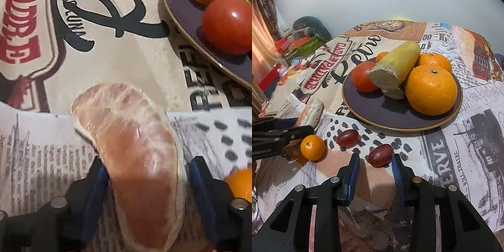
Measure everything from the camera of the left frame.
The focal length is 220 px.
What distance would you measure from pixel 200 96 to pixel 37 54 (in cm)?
12.8

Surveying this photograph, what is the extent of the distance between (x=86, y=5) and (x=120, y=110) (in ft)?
0.39

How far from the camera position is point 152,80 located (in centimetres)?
15.2

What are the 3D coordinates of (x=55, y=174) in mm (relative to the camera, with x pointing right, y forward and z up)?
(-41, 120, -28)

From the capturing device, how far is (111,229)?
10.8cm

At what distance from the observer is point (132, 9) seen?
179mm

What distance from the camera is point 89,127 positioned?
0.13 metres

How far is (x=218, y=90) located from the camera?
15.2 cm

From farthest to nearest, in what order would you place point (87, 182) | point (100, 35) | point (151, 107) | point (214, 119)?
point (100, 35)
point (214, 119)
point (151, 107)
point (87, 182)

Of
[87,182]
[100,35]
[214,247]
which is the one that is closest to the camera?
[214,247]

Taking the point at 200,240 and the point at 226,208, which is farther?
the point at 200,240

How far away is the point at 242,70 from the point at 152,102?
0.09 metres

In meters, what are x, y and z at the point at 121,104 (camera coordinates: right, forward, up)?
(-0.002, 0.122, 0.012)

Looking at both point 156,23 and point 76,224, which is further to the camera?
point 156,23

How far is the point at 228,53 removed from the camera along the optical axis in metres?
0.15

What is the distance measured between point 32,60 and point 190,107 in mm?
123

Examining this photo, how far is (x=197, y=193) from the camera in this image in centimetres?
9.6

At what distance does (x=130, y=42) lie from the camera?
162mm

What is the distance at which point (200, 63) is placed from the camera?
16.2 centimetres

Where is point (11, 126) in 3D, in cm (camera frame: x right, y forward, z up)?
(-7.3, 12.4, -0.2)

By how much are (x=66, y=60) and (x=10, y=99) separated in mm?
50

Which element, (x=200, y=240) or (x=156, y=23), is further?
(x=156, y=23)

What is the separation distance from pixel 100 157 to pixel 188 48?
114 millimetres
